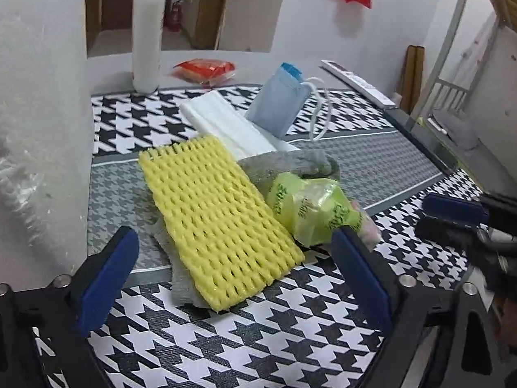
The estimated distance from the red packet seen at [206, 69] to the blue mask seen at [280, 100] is 15.5 centimeters.
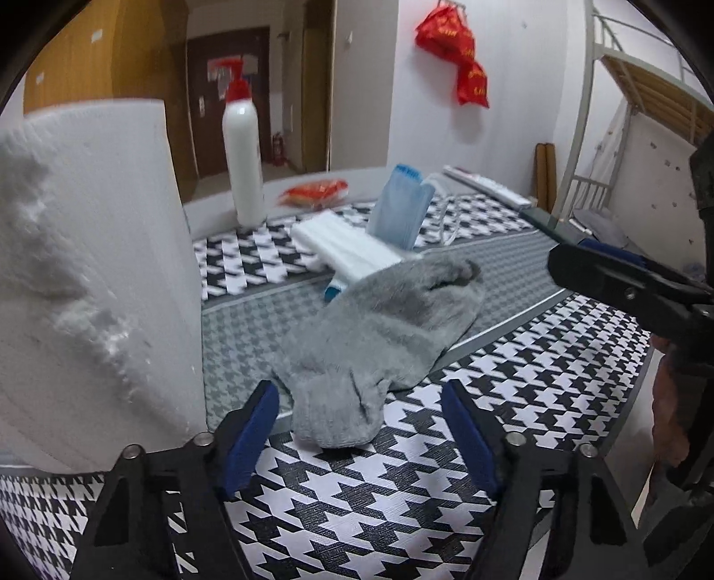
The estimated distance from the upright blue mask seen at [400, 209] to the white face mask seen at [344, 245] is 5.5 centimeters.
